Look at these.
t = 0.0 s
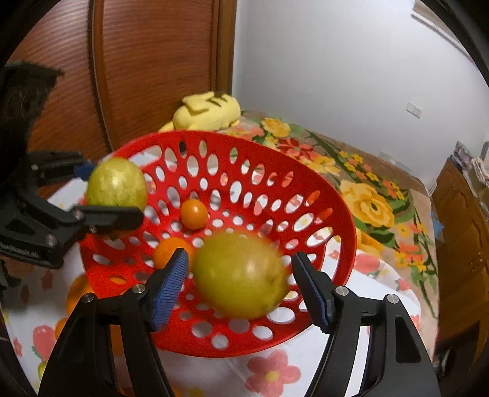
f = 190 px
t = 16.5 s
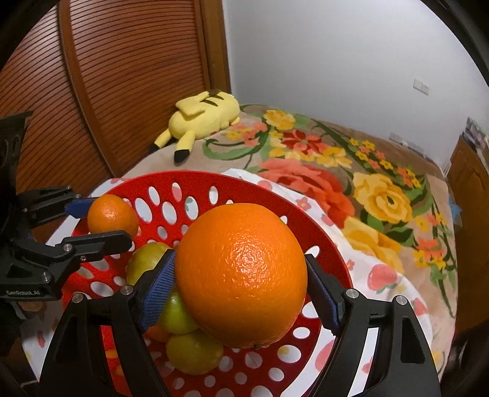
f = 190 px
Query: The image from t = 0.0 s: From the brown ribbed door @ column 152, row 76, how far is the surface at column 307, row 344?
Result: About 0.99 m.
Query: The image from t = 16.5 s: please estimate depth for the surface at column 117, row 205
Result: Its depth is about 0.12 m.
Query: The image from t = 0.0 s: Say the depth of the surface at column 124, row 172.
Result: It's roughly 0.12 m from the lens.
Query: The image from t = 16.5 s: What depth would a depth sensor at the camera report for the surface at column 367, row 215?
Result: It's roughly 0.55 m from the lens.
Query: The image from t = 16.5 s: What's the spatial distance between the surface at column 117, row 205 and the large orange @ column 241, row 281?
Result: They're about 0.11 m apart.
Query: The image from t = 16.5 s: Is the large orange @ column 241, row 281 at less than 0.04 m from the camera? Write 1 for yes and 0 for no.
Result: 0
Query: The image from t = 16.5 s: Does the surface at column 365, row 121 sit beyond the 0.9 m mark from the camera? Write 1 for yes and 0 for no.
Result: 1
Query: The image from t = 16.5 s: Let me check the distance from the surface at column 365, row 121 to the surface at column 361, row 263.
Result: Roughly 1.61 m.
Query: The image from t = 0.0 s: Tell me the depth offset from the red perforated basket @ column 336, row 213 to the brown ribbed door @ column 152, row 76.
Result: Something like 0.50 m.
